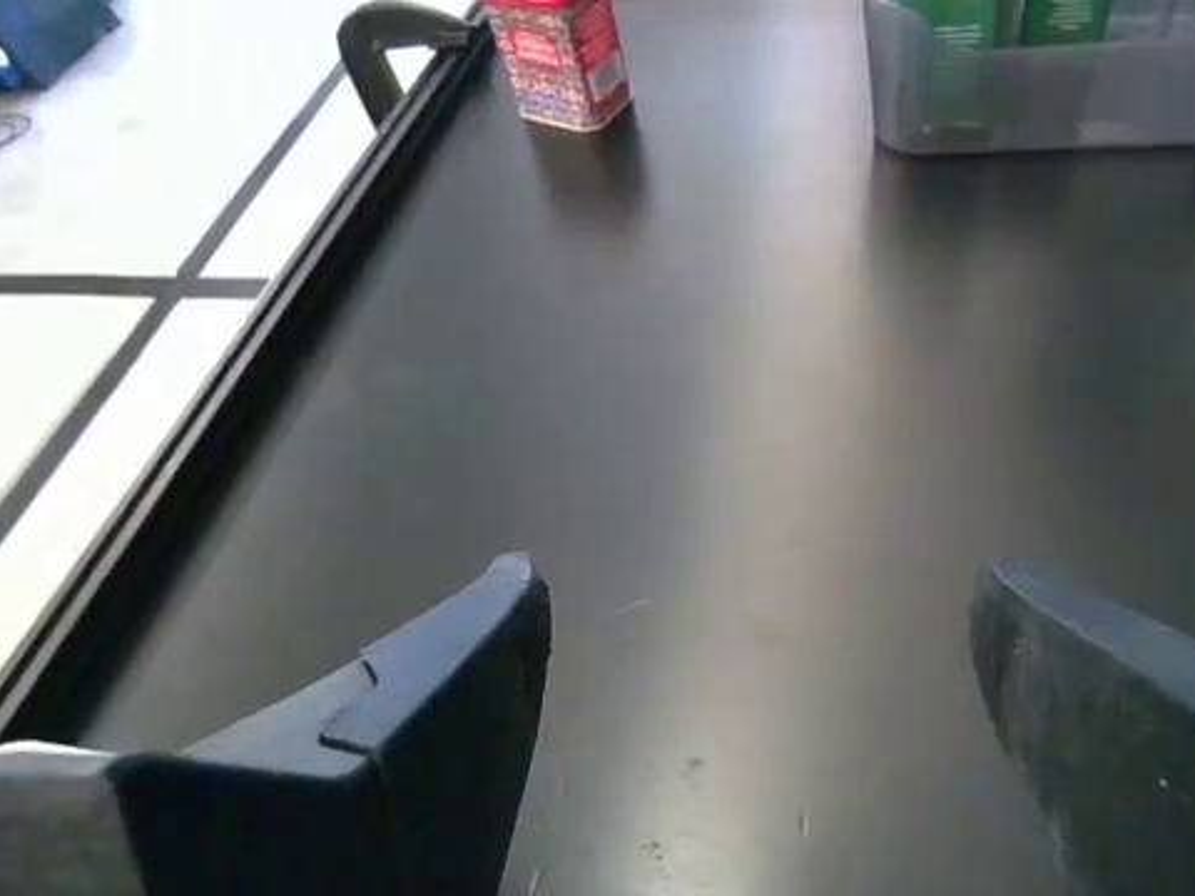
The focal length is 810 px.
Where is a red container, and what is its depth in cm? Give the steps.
Location: (578, 65)
Opposite edges: (508, 73), (618, 49)
Size in pixels = √((618 - 508)² + (73 - 49)²) = 113 px
Actual size ≈ 6.9 cm
Depth = focal length · actual size / size in pixels = 810 · 6.9 / 113 = 49.5 cm
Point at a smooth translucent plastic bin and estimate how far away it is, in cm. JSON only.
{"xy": [1158, 88], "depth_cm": 37.6}
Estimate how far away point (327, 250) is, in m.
0.44
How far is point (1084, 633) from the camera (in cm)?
8.0
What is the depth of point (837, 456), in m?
0.32
